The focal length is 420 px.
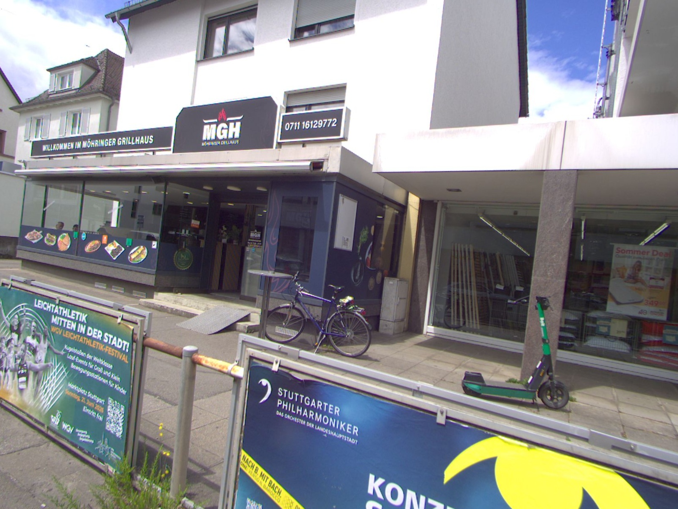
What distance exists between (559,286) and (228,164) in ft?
19.4

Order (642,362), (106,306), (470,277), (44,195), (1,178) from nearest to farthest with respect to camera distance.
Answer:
(642,362), (106,306), (470,277), (1,178), (44,195)

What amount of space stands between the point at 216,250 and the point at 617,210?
836 centimetres

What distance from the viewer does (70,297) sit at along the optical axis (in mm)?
8767

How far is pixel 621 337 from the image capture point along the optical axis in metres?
7.62

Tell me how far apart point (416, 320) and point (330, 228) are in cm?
346

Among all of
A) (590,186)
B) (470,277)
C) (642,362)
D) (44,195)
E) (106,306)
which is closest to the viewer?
(590,186)

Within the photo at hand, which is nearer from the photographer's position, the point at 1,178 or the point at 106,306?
the point at 106,306

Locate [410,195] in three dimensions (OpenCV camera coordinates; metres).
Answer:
(1.55, -1.24, 9.23)

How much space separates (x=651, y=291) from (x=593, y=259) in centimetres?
876

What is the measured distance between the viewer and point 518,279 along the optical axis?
33.0 ft

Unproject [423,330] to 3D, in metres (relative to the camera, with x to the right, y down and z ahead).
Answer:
(1.81, 1.57, 8.99)

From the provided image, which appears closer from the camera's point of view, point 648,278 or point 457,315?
point 648,278

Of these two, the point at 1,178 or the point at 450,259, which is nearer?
the point at 450,259

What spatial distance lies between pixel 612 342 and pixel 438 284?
132 inches

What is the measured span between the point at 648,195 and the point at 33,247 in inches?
566

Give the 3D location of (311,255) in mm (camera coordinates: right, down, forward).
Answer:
(-460, 28, 6987)

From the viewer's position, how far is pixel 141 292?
30.5ft

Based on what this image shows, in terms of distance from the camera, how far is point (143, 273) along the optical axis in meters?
9.09

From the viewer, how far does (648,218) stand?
25.7 feet

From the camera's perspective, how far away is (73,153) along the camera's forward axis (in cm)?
1110

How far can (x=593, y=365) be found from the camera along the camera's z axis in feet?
24.7

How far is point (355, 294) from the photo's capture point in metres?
7.70
